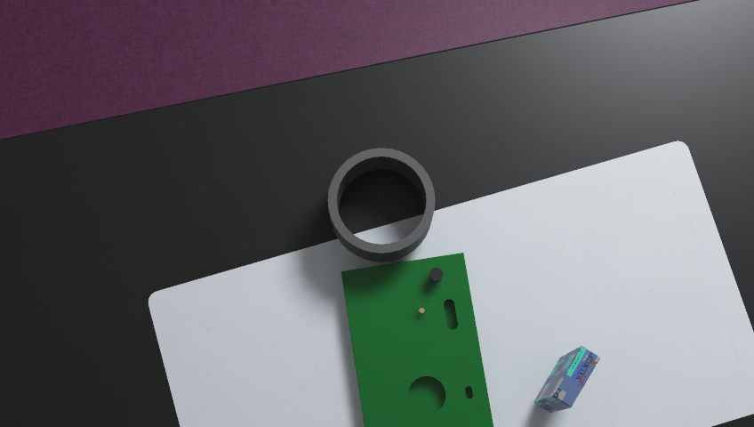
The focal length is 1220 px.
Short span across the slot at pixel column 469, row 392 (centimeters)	0.6
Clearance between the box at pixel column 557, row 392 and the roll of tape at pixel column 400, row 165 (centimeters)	15.6
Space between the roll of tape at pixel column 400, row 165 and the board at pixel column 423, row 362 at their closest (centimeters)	0.4
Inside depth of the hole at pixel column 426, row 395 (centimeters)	0.9
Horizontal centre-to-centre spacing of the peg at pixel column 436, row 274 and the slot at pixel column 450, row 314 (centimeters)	3.5
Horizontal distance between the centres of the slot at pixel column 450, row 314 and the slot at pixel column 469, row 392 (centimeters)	6.8
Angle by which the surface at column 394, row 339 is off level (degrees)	0
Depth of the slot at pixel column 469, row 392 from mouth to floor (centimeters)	0.7
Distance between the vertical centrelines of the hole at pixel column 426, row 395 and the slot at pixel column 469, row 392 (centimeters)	3.6
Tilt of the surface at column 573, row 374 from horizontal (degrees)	0
